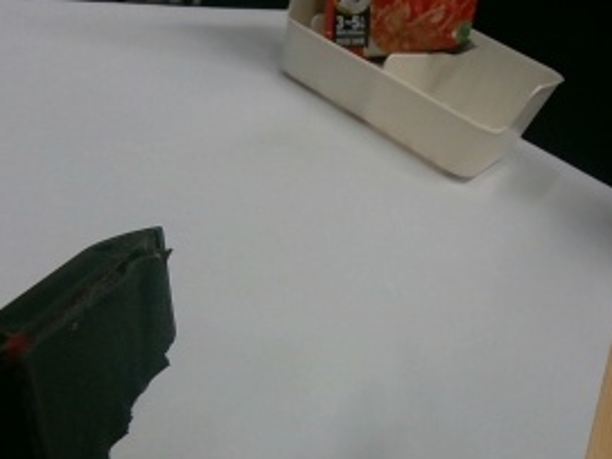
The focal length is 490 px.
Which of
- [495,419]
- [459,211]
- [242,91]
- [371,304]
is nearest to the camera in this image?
[495,419]

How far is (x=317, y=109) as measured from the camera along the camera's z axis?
42.4cm

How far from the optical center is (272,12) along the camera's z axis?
2.082ft

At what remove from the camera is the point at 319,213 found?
29.6cm

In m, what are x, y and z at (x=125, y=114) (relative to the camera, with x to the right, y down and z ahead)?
(-0.112, -0.072, 0.319)

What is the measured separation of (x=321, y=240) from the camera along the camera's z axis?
0.902ft

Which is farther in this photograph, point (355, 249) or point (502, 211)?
point (502, 211)

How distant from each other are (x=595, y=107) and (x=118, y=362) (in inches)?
25.03

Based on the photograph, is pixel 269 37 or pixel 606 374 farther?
pixel 269 37

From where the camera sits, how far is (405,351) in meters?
0.225

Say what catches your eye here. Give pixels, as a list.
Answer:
- tray (425, 91)

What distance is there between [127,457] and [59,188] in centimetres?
14.1

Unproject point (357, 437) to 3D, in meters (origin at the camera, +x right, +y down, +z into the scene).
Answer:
(0.020, 0.078, 0.181)

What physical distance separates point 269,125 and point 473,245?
0.172 metres

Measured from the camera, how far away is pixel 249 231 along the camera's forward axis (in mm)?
262

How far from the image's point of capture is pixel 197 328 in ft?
0.662

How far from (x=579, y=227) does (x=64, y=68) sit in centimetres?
41.5

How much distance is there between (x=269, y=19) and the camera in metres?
0.603
